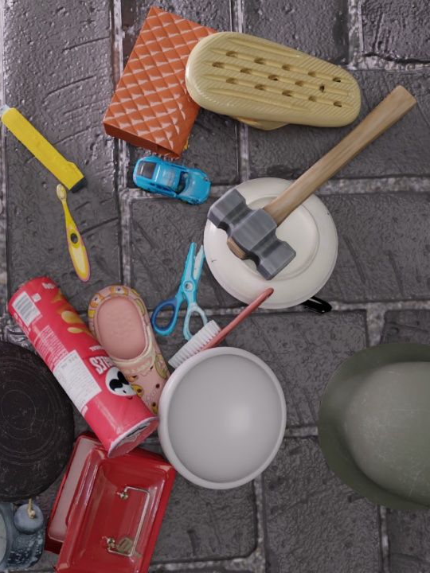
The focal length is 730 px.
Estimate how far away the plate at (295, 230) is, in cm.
97.1
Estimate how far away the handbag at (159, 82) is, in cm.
96.9
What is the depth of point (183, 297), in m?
0.973
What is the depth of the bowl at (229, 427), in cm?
93.5
